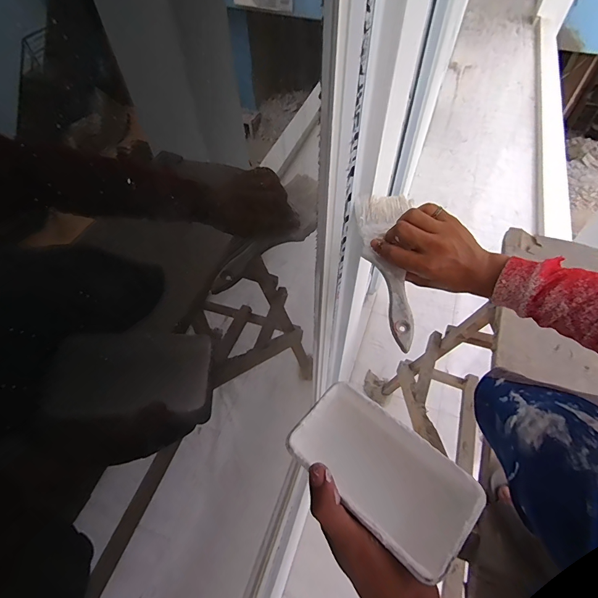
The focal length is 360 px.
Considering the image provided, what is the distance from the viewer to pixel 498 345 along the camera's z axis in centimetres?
78.6

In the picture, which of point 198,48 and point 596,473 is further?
point 198,48

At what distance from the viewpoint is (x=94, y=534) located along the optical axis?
1094 mm

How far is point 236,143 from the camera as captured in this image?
2.108 metres

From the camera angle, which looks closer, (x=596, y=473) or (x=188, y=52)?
(x=596, y=473)

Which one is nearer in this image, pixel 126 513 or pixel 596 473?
pixel 596 473

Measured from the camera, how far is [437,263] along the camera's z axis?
16.11 inches

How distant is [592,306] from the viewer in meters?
0.359

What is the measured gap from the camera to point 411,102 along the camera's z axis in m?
1.390

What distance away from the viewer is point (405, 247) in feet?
1.374

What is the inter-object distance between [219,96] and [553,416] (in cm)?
210.5

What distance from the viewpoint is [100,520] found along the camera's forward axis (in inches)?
44.90

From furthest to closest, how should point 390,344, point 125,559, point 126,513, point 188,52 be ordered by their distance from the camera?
1. point 390,344
2. point 188,52
3. point 125,559
4. point 126,513

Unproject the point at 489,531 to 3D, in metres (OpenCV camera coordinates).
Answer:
(0.318, 0.389, 0.606)

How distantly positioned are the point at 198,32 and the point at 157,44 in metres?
0.202

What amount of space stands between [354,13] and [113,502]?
1.451 metres

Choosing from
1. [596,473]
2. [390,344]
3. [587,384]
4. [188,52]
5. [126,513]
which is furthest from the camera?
[390,344]

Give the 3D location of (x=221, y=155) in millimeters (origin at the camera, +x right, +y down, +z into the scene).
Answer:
(-451, -832, 2112)

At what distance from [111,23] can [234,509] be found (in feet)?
8.109

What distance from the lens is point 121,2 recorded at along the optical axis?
157.0cm

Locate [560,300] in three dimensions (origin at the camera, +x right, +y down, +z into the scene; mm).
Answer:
(274, 1, 377)

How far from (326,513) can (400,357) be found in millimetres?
1967

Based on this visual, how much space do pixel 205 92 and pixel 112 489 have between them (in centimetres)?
184.8
